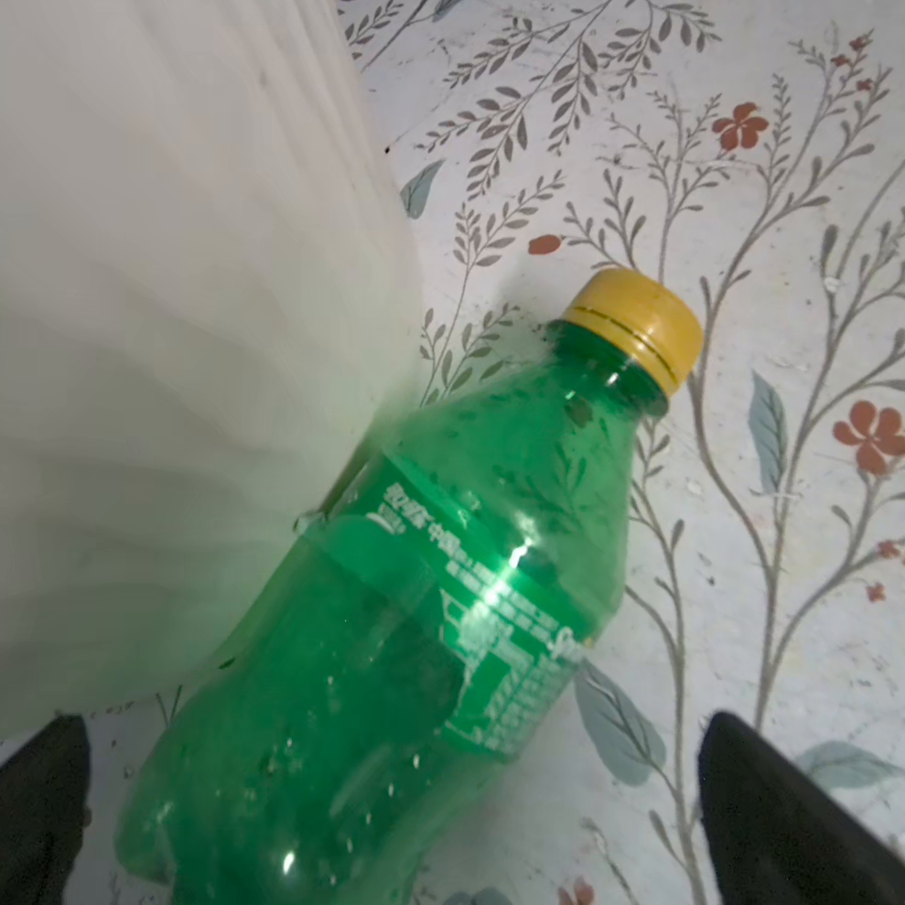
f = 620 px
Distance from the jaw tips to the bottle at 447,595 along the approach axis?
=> About 23 mm
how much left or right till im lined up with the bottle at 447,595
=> 11 mm to the right
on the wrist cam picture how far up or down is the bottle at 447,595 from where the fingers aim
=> 8 mm up
